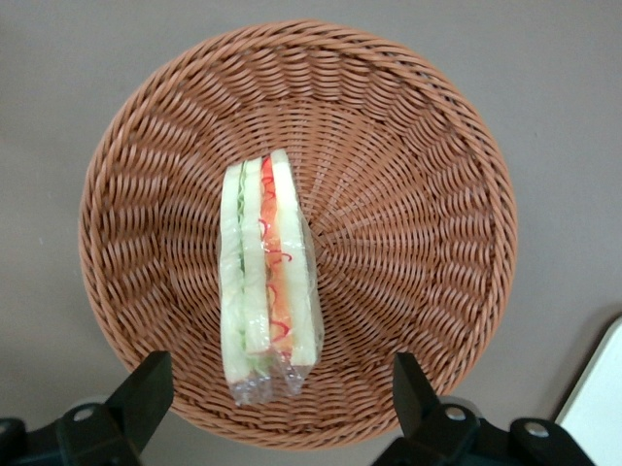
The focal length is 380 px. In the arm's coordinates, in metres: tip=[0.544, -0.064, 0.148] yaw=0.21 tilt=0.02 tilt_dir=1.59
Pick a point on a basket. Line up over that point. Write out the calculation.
Basket: at (400, 172)
Spot straight below the gripper: (289, 332)
Gap right in the image: about 0.079 m
Gap up in the image: about 0.083 m
Image right, in the arm's axes = (cos(yaw), sin(yaw)) = (cos(0.21), sin(0.21)) = (0.978, 0.208)
Image up, in the arm's axes = (-sin(yaw), cos(yaw)) = (-0.208, 0.978)
Move = gap right * image right + gap up * image up = 0.079 * (0.978, 0.208) + 0.083 * (-0.208, 0.978) = (0.060, 0.098) m
New position = tip + move = (0.544, -0.064) + (0.060, 0.098) = (0.604, 0.034) m
Length of the move = sqrt(0.060^2 + 0.098^2) = 0.115 m
Lined up before the move (within 0.02 m)? 0.115 >= 0.02, so no
